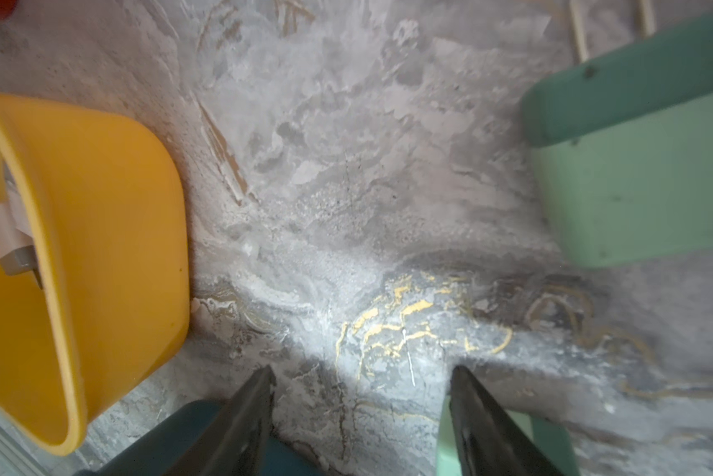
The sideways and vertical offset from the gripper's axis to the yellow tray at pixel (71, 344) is 11 centimetres left and 0 centimetres up.
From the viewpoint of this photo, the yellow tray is 11 centimetres away.
